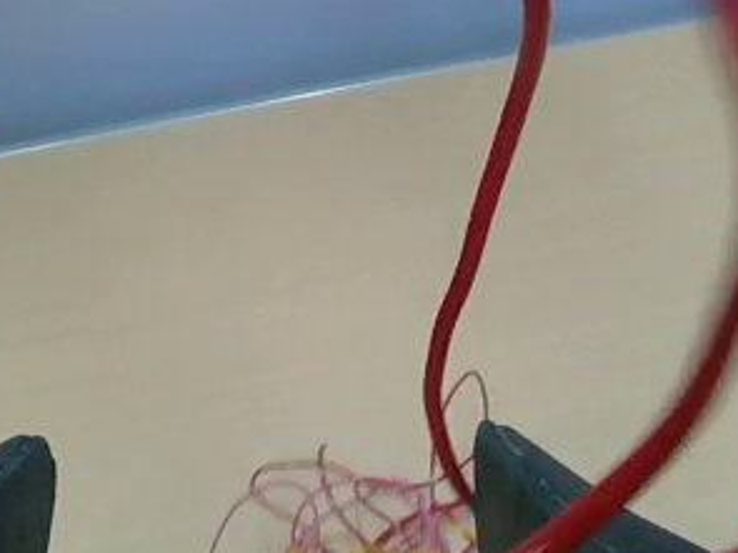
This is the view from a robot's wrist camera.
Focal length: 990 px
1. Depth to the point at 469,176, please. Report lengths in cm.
Depth: 51.9 cm.
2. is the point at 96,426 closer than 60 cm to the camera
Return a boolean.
true
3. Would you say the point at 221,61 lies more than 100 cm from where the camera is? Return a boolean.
false
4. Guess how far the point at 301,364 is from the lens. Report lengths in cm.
Maybe 43.6 cm.
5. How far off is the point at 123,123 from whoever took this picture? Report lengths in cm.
I'd say 58.7 cm.
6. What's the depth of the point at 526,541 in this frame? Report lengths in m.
Looks like 0.117 m.
